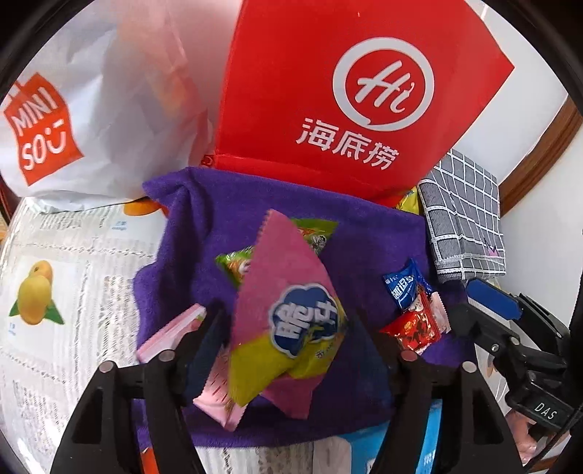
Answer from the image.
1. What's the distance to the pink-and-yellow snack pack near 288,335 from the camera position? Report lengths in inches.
approximately 3.9 in
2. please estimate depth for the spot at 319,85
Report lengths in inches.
approximately 4.8 in
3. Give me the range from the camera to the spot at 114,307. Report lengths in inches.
approximately 5.3 in
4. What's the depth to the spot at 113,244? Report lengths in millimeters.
approximately 155 mm
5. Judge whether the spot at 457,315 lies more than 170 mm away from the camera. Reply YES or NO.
NO
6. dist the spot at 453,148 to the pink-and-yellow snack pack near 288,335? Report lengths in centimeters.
approximately 43.4 cm
